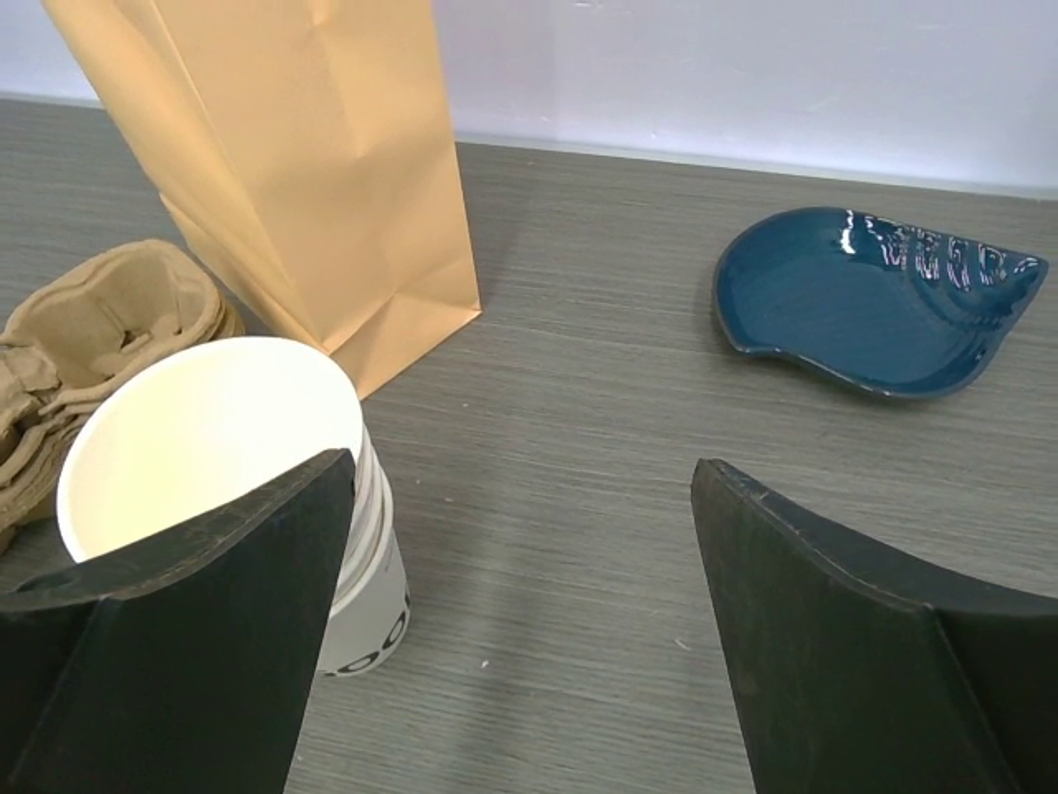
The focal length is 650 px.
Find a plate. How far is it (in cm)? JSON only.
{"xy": [898, 310], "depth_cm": 41.5}
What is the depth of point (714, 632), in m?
0.31
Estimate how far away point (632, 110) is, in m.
0.55
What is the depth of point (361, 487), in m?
0.21
